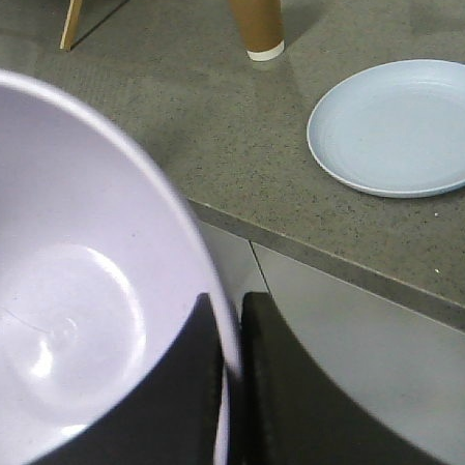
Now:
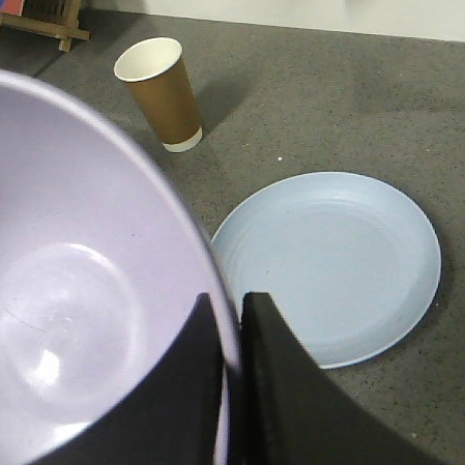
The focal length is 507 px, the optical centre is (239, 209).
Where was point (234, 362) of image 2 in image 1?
moved
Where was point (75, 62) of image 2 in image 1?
[149, 1]
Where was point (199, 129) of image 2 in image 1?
[281, 42]
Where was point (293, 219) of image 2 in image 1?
[379, 100]
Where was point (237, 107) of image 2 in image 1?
[314, 24]
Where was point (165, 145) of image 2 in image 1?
[250, 54]
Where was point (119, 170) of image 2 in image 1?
moved
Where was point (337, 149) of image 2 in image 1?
[412, 50]
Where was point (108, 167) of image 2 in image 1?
moved
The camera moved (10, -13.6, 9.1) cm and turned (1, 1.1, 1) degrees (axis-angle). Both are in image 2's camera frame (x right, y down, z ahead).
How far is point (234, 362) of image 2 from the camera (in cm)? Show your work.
Same point in image 1: it moved, so can't triangulate
Depth ~ 9.5 cm
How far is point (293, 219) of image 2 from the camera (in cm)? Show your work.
Same point in image 1: (379, 100)
Lens distortion: small
Corrected for the turn = (379, 100) rotated by (-1, -1.1, -1) degrees = (366, 107)
Shift in y = 107 - 219 = -112 px
Pixels from centre = 107 - 209 = -102 px
Depth = (focal length * move down - pixels from centre * move ahead) / shift = (507 * (-13.6) - (-102) * 9.1) / (-112) = (-6895.2 - (-928.2)) / (-112) = -5967 / (-112) = 53.3 cm
